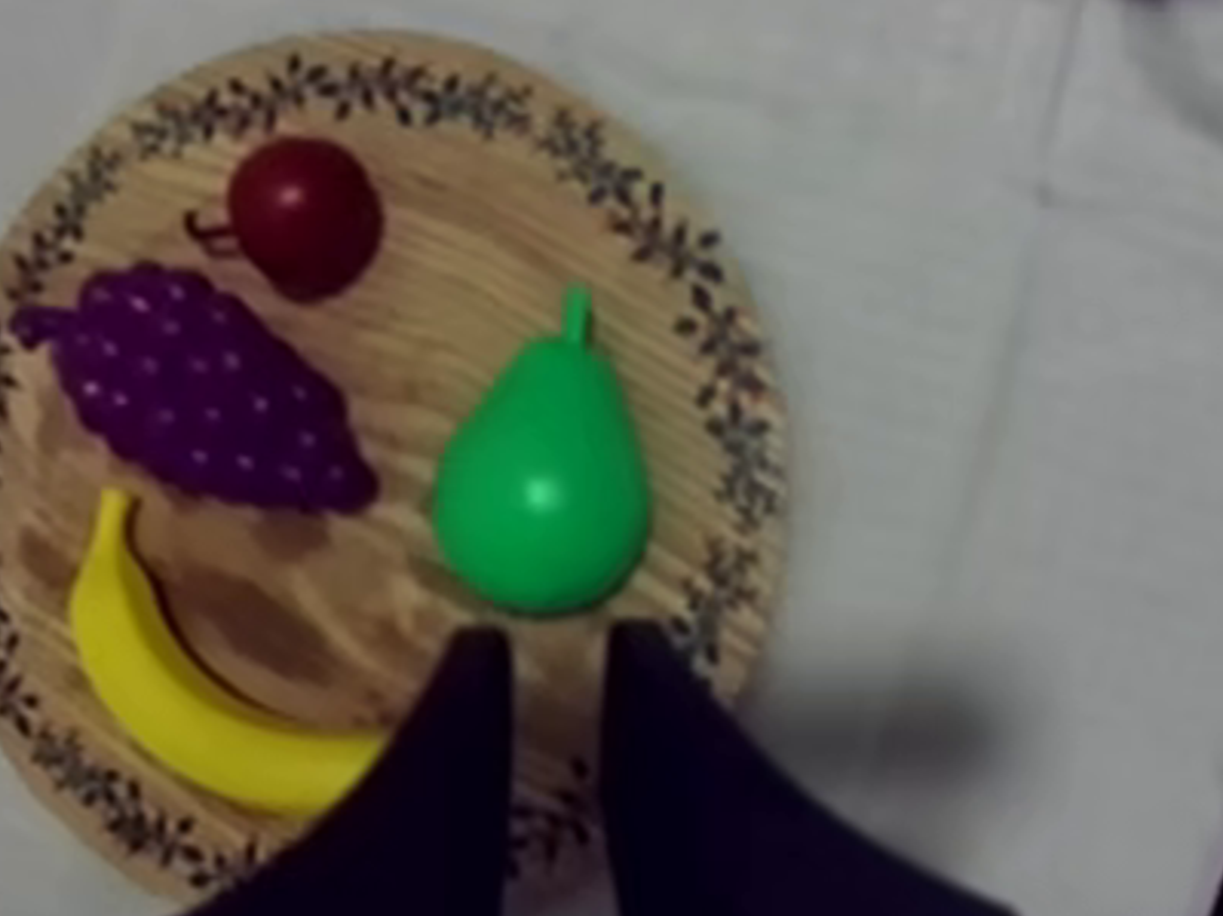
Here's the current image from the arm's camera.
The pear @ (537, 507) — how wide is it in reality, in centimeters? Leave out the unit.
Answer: 6.3
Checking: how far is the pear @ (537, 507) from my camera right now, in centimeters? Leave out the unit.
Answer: 33.5
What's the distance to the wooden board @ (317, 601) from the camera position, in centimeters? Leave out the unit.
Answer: 40.7
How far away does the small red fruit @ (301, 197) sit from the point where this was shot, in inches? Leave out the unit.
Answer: 14.8
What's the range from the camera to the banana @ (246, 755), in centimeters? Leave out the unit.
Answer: 36.6
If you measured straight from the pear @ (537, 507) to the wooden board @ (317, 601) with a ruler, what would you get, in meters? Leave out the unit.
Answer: 0.113
